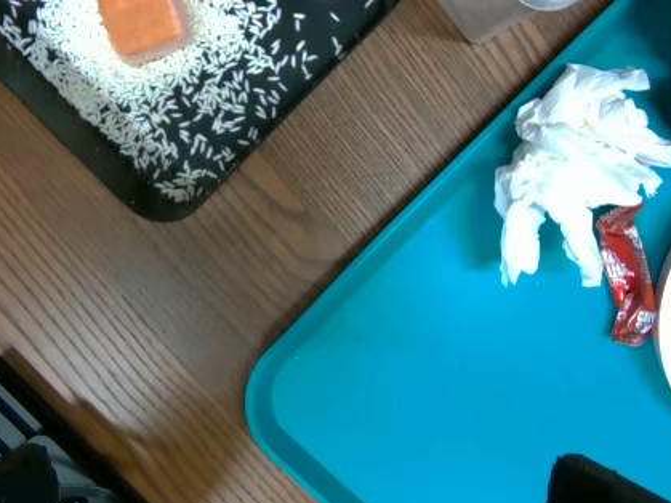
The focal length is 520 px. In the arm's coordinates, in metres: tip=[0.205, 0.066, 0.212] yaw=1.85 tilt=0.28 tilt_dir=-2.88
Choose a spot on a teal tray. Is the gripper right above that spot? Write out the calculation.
Teal tray: at (431, 418)
Spot straight below the gripper: (298, 282)
Gap right in the picture ≈ 0.084 m
Gap up in the picture ≈ -0.084 m
Picture right, in the arm's axes = (cos(yaw), sin(yaw)) = (cos(1.85), sin(1.85)) = (-0.276, 0.961)
Picture up, in the arm's axes = (-sin(yaw), cos(yaw)) = (-0.961, -0.276)
Move = gap right * picture right + gap up * picture up = 0.084 * (-0.276, 0.961) + (-0.084) * (-0.961, -0.276) = (0.058, 0.104) m
Goal = tip + move = (0.205, 0.066) + (0.058, 0.104) = (0.263, 0.170) m
Distance to move = sqrt(0.058^2 + 0.104^2) = 0.119 m
Lined up (within 0.02 m)? 0.119 >= 0.02, so no
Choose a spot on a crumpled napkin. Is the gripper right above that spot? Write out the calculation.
Crumpled napkin: at (575, 160)
Spot straight below the gripper: (298, 282)
Gap right in the picture ≈ 0.135 m
Gap up in the picture ≈ 0.069 m
Picture right, in the arm's axes = (cos(yaw), sin(yaw)) = (cos(1.85), sin(1.85)) = (-0.276, 0.961)
Picture up, in the arm's axes = (-sin(yaw), cos(yaw)) = (-0.961, -0.276)
Move = gap right * picture right + gap up * picture up = 0.135 * (-0.276, 0.961) + 0.069 * (-0.961, -0.276) = (-0.104, 0.111) m
Goal = tip + move = (0.205, 0.066) + (-0.104, 0.111) = (0.101, 0.177) m
Distance to move = sqrt((-0.104)^2 + 0.111^2) = 0.152 m
Lined up (within 0.02 m)? 0.152 >= 0.02, so no
